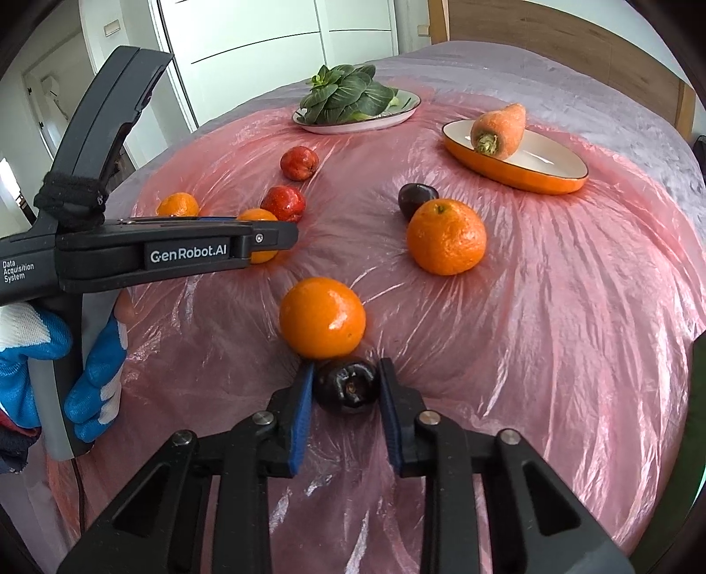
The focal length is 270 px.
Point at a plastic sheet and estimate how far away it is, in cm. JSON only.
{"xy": [565, 339], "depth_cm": 9.9}
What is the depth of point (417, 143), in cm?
25.1
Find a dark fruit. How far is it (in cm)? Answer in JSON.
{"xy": [413, 194], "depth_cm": 16.6}
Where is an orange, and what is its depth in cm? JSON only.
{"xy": [322, 315], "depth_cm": 11.3}
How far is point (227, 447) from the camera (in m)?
0.062
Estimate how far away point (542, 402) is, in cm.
8.6
